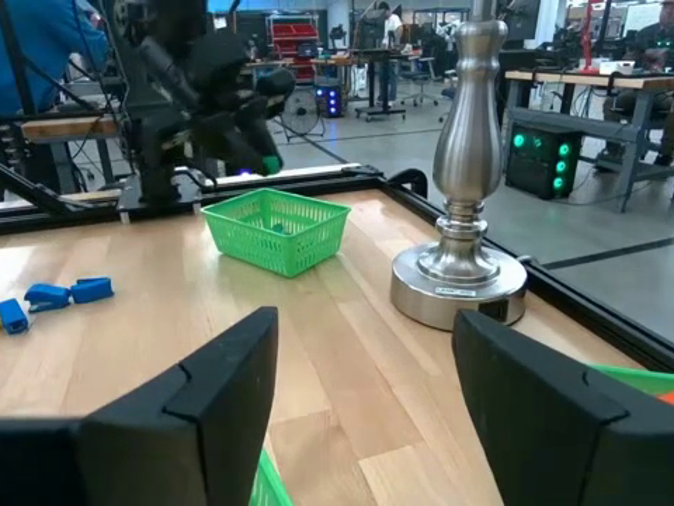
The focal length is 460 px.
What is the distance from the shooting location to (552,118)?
119.88 inches

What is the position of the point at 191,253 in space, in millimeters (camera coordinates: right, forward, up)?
(-182, 567, -1)

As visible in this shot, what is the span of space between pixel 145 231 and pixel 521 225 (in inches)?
98.03

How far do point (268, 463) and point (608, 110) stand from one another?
3238 millimetres

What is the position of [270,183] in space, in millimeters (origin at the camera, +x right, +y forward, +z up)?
(-117, 801, 122)

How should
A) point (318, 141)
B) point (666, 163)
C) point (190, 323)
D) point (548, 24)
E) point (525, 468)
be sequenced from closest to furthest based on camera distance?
point (525, 468) → point (190, 323) → point (666, 163) → point (548, 24) → point (318, 141)

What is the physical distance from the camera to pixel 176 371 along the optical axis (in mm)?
72

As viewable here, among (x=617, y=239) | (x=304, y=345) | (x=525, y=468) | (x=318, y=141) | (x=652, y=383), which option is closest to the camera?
(x=525, y=468)

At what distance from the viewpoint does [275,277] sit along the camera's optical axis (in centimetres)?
50.2

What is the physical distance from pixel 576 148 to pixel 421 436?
3.171m

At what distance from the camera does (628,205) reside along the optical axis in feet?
9.788

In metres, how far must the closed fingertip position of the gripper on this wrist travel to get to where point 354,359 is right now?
0.267

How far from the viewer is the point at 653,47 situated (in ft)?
8.887

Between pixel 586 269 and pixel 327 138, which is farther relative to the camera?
pixel 327 138

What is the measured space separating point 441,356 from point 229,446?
320mm

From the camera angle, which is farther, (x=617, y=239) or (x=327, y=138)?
(x=327, y=138)

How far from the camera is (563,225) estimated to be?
2.699 meters

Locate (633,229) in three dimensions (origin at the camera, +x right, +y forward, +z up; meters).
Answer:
(1.701, 2.623, 0.132)

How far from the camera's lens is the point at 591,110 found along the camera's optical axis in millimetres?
3205

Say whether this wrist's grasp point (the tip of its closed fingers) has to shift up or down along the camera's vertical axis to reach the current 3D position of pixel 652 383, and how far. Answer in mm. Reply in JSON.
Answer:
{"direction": "down", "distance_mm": 54}

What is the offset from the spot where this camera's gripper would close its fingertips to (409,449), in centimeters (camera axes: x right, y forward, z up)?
(3.6, 17.5, -10.3)

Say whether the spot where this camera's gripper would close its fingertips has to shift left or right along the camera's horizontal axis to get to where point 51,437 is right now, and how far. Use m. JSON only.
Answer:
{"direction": "left", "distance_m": 0.030}

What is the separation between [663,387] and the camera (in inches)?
9.95

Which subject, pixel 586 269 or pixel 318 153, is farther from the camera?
pixel 318 153

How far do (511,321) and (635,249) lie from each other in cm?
243.5

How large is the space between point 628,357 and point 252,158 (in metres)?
0.387

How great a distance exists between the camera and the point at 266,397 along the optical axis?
0.308 feet
